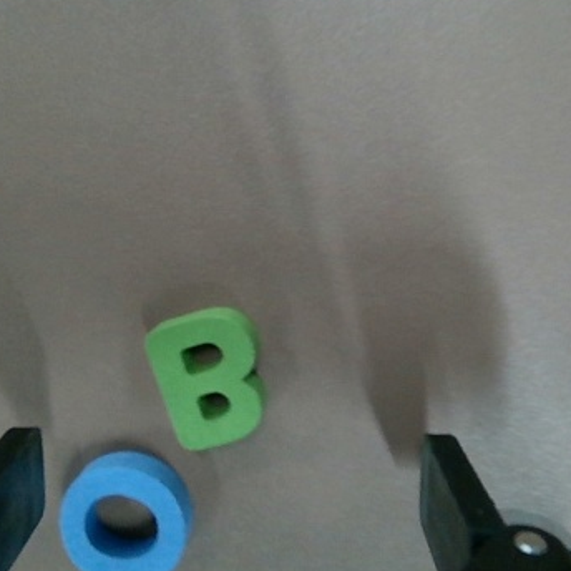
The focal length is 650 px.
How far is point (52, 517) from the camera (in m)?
0.169
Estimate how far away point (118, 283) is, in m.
0.159
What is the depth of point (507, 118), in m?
0.145
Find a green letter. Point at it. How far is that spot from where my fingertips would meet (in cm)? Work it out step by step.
Where the fingertips would meet: at (233, 464), depth ~ 16.4 cm
Green letter: at (204, 351), depth ~ 15.7 cm
Forward = object depth - fingertip depth = 15.7 - 16.4 = -0.7 cm
Right of the fingertips ~ -0.7 cm
Down from the fingertips ~ -3.1 cm
Distance = sqrt(forward**2 + right**2 + down**2) = sqrt((-0.7)**2 + (-0.7)**2 + (-3.1)**2) = 3.3 cm
